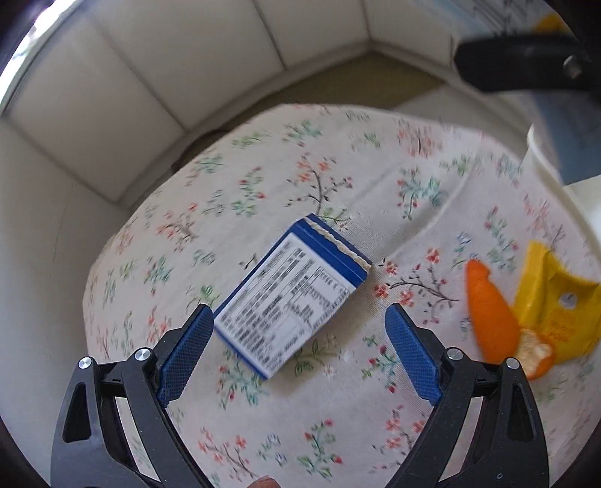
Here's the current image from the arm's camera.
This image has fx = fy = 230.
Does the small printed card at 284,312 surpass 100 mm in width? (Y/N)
N.

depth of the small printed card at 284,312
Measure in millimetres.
124 mm.

